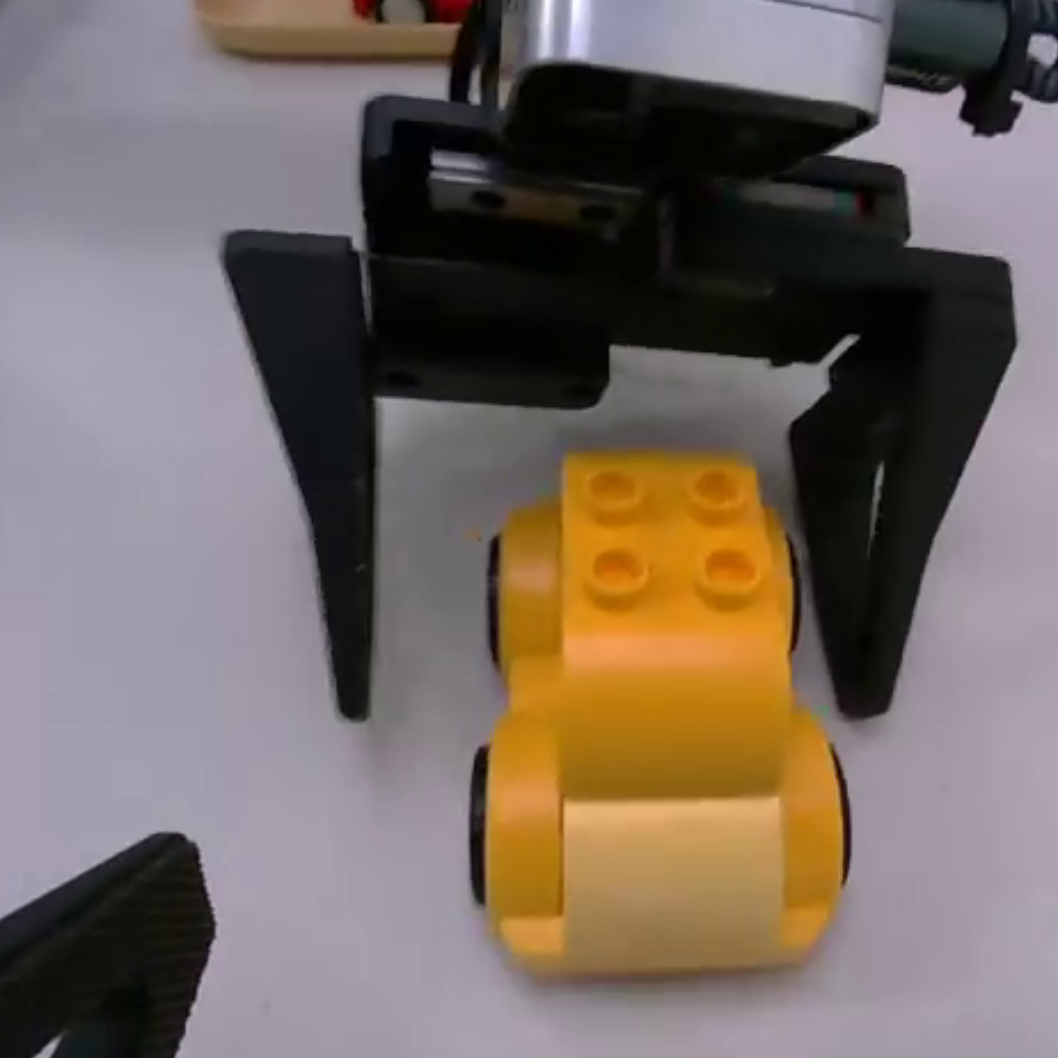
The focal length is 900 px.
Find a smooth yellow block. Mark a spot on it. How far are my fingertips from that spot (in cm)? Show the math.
Where the fingertips would meet: pixel (636, 880), depth ≈ 9.5 cm
Smooth yellow block: pixel (669, 882), depth ≈ 12.6 cm
Ahead = object depth − fingertip depth = 12.6 − 9.5 = 3.1 cm
Right of the fingertips ≈ 0.5 cm
Down from the fingertips ≈ 1.2 cm
Total distance = √(ahead² + right² + down²) = √(3.1² + 0.5² + 1.2²) = 3.4 cm
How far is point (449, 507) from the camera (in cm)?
21.7
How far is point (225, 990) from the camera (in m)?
0.145
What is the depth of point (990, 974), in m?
0.152
